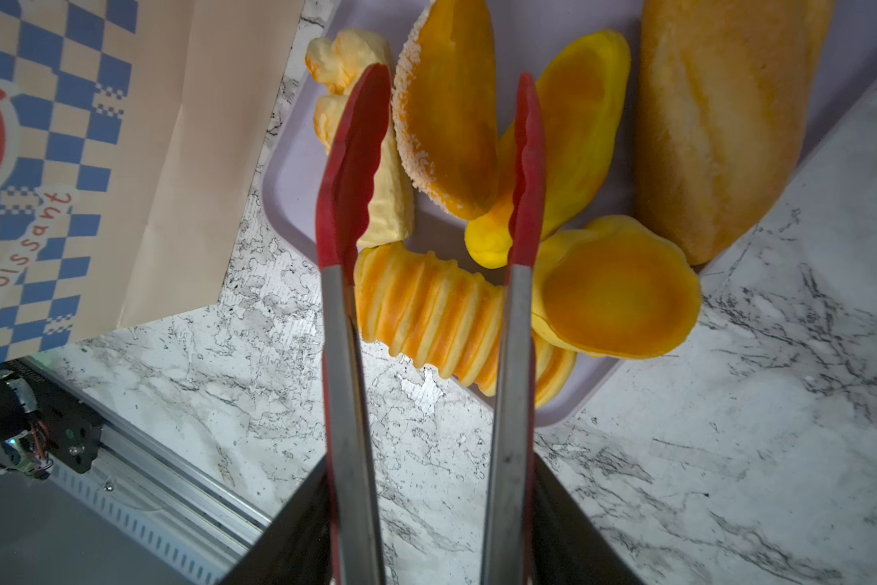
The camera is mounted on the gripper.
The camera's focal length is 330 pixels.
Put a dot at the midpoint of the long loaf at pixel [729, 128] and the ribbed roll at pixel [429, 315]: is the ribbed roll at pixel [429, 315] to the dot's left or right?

left

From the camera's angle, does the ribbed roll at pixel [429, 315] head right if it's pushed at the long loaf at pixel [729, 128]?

yes

